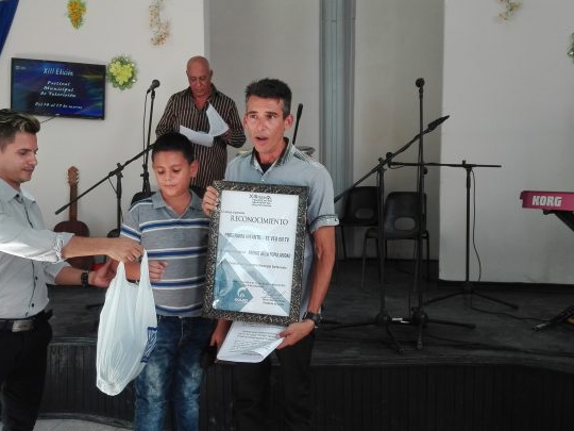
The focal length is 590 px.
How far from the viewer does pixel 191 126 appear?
167 inches

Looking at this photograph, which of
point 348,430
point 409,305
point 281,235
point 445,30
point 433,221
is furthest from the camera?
point 433,221

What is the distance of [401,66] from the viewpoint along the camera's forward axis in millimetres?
6422

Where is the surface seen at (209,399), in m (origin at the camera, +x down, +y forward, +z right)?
(0.97, 3.08, -0.41)

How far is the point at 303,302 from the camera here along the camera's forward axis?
2169 millimetres

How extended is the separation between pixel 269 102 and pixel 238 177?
0.32 m

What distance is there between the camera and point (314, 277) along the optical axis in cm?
213

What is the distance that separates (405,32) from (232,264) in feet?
16.7

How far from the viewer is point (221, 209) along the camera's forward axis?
2.01 meters

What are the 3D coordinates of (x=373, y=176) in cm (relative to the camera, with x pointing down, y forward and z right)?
(-44, 653, 96)

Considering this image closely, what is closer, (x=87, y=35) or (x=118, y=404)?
(x=118, y=404)

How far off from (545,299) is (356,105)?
2.94 m

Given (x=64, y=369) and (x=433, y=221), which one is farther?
(x=433, y=221)

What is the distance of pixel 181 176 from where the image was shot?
2120 mm

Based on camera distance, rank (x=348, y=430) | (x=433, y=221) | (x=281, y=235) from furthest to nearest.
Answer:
(x=433, y=221), (x=348, y=430), (x=281, y=235)

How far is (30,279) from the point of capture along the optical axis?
2066mm

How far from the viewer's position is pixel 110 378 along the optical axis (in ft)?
6.13

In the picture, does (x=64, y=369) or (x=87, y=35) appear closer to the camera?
(x=64, y=369)

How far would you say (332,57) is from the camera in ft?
21.2

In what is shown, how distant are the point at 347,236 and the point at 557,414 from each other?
145 inches

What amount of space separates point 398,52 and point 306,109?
1164 millimetres

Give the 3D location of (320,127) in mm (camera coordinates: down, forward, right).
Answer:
(-988, 6563, 374)

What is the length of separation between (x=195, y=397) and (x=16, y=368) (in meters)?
0.66
